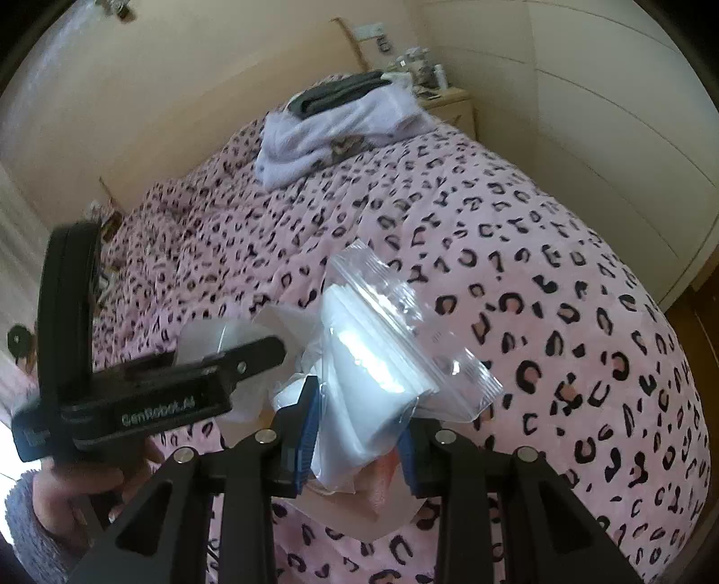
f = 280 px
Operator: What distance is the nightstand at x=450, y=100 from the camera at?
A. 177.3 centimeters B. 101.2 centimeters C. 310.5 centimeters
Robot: B
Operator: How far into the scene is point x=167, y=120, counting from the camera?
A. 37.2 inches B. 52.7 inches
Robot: A
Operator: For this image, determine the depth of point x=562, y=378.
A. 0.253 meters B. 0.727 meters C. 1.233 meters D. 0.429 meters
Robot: A
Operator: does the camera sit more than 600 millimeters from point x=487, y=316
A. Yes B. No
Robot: B
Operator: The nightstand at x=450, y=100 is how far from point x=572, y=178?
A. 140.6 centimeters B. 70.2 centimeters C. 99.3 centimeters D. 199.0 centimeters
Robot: B
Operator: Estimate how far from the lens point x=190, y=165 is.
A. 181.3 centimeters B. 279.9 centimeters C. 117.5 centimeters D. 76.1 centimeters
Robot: C
